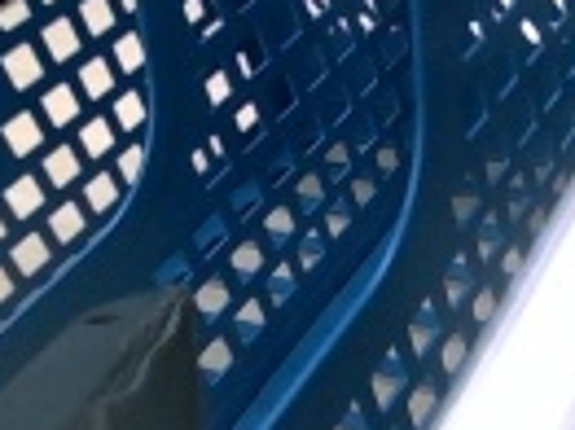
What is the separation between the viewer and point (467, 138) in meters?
0.227

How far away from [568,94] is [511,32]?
0.045 m

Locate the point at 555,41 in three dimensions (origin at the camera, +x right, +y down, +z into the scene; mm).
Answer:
(74, -48, 258)

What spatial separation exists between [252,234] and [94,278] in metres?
0.060

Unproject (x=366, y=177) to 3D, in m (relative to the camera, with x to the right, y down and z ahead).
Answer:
(0.031, -0.014, 0.364)

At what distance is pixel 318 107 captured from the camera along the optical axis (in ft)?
1.061

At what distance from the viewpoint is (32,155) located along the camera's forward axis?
332 mm

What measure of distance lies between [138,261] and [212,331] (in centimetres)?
4.0

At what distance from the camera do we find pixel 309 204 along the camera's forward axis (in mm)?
338

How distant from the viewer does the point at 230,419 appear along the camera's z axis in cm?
30.5

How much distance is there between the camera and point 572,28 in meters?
0.268

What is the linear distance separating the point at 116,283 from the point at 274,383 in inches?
2.99

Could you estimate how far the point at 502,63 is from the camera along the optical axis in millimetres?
239

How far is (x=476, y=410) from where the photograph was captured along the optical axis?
11.2cm

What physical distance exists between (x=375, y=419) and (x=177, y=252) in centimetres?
9.4

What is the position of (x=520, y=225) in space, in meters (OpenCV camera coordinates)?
(0.065, 0.003, 0.259)

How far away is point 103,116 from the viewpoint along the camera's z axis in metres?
0.354
